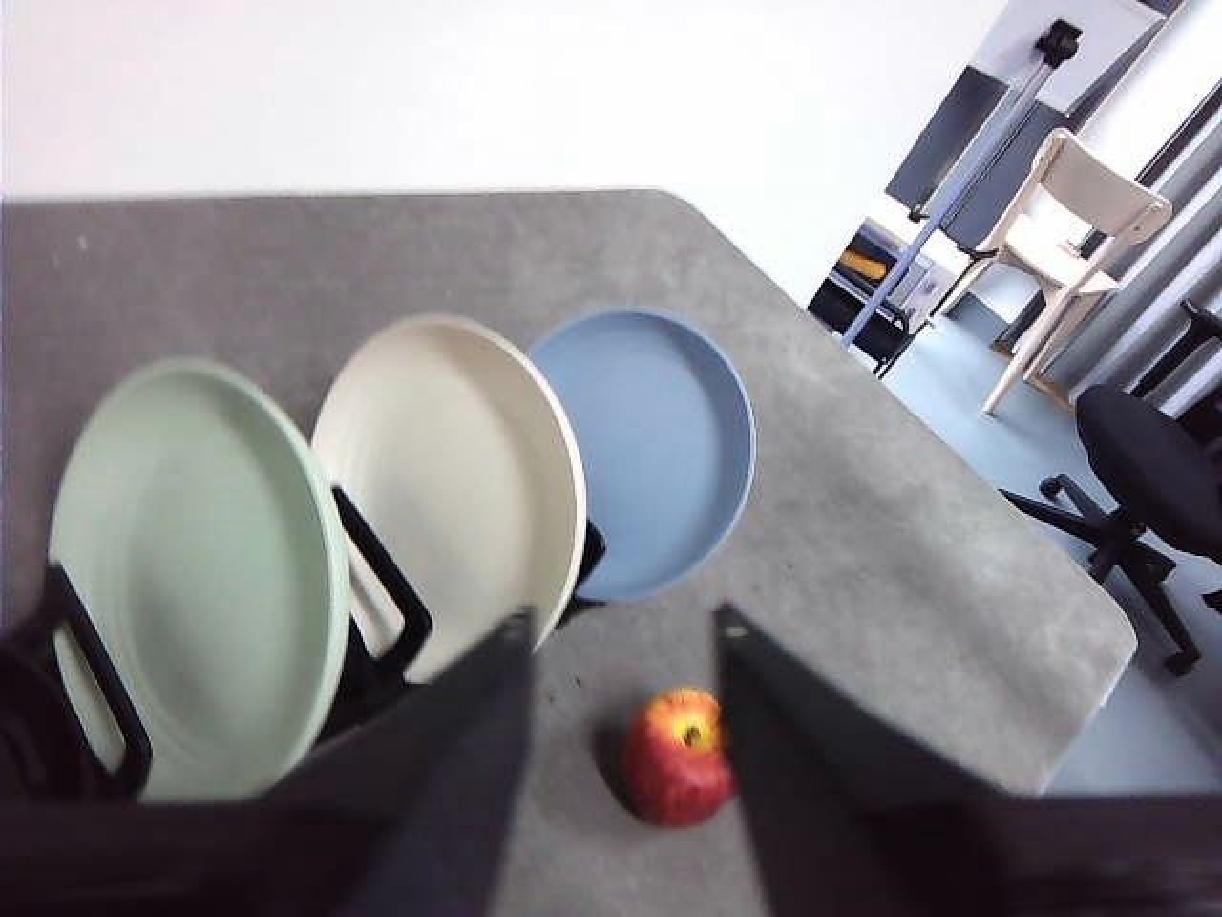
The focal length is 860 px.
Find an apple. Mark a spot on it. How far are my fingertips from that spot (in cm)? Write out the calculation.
Where the fingertips would meet: at (624, 635), depth ≈ 13.3 cm
Apple: at (676, 757), depth ≈ 48.8 cm
Ahead = object depth - fingertip depth = 48.8 - 13.3 = 35.5 cm
Right of the fingertips ≈ 2.9 cm
Down from the fingertips ≈ 14.0 cm
Distance = √(ahead² + right² + down²) = √(35.5² + 2.9² + 14.0²) = 38.3 cm
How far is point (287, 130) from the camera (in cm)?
75.9
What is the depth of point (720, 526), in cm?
55.2
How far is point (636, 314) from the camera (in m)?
0.593
